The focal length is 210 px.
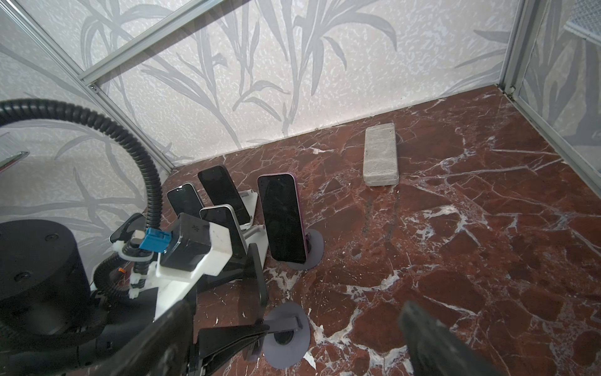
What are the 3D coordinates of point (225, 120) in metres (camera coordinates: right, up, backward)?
(-0.249, 0.235, -0.767)

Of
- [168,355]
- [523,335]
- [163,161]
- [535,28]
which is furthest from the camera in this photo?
[163,161]

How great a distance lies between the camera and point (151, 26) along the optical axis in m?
0.56

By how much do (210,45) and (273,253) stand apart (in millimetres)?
571

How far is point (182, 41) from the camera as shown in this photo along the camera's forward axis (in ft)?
1.98

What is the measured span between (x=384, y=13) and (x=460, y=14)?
0.16m

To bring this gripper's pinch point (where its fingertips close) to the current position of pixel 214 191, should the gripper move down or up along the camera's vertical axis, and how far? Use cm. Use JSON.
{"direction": "up", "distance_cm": 4.7}

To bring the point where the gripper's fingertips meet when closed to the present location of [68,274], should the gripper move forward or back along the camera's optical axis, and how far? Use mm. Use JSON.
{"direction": "forward", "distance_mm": 44}

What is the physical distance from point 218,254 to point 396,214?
33.7cm

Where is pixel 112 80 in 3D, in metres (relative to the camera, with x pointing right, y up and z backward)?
(-0.622, 0.349, -0.725)

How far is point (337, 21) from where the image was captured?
1.682 feet

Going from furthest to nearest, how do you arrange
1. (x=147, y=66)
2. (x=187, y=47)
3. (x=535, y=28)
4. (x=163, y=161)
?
(x=163, y=161) → (x=147, y=66) → (x=187, y=47) → (x=535, y=28)

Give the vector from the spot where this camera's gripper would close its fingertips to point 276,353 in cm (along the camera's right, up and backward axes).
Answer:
(-2.7, -18.4, -22.9)

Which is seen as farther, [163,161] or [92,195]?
[163,161]

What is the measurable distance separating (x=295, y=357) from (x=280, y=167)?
1.420ft

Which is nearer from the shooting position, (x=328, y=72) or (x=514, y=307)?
(x=514, y=307)

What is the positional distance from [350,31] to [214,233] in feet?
1.86

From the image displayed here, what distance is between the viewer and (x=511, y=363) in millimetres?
231

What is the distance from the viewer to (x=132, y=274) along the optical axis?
0.549 ft

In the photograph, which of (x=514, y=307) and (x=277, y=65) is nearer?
(x=514, y=307)

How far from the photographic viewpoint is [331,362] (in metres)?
0.29

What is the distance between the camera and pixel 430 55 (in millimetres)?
525

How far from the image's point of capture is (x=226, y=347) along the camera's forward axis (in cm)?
19.1

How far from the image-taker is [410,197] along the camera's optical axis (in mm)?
404

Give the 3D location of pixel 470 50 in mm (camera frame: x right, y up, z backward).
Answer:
(423, 311, -504)

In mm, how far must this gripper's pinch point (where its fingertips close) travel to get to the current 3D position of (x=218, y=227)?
113

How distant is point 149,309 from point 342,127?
1.933ft
